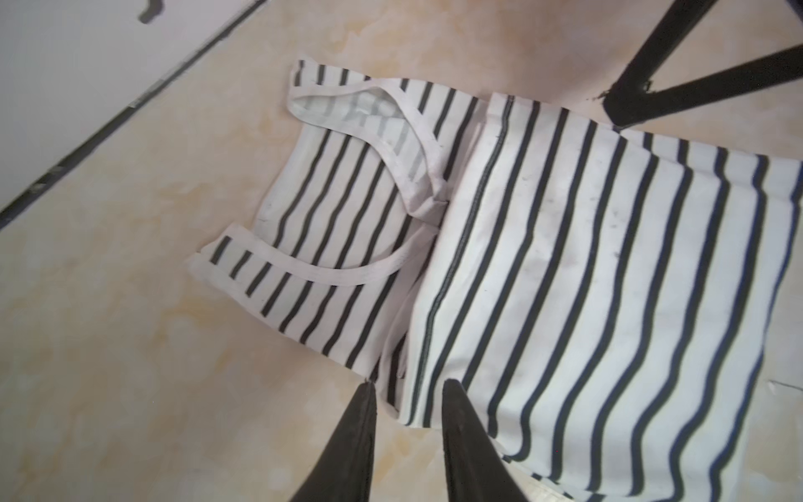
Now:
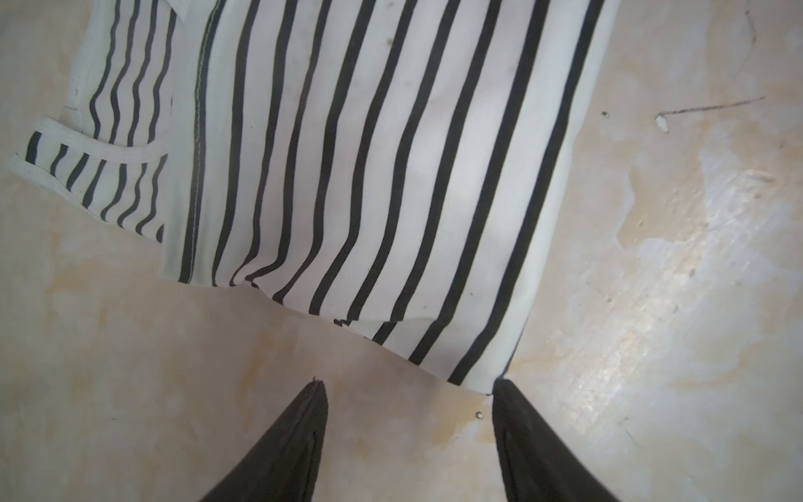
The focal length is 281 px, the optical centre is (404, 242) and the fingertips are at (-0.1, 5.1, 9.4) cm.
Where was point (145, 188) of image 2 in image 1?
[333, 309]
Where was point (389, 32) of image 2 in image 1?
[615, 247]
